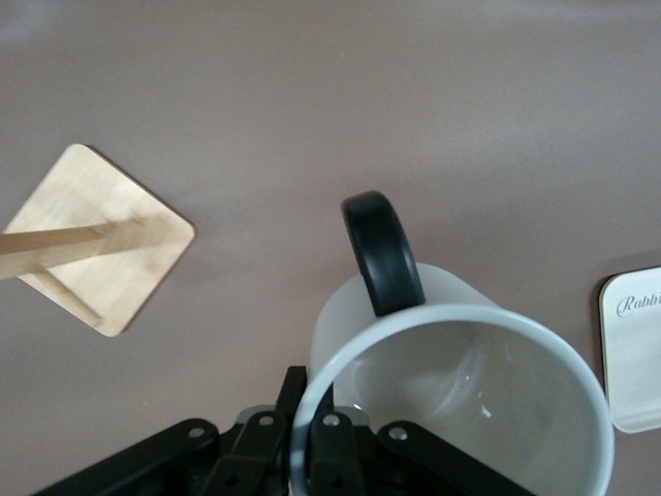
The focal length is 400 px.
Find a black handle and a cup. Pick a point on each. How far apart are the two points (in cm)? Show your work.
Black handle: at (379, 242), depth: about 12.1 cm
Cup: at (414, 346), depth: about 20.1 cm
Gap across the image: about 5.7 cm
Depth gap = 20.1 - 12.1 = 8.0 cm
Distance = sqrt(gap across the image^2 + depth gap^2) = sqrt(5.7^2 + 8.0^2) = 9.8 cm
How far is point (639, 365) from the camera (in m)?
0.54
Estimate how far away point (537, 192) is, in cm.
49.8
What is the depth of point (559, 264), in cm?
51.1
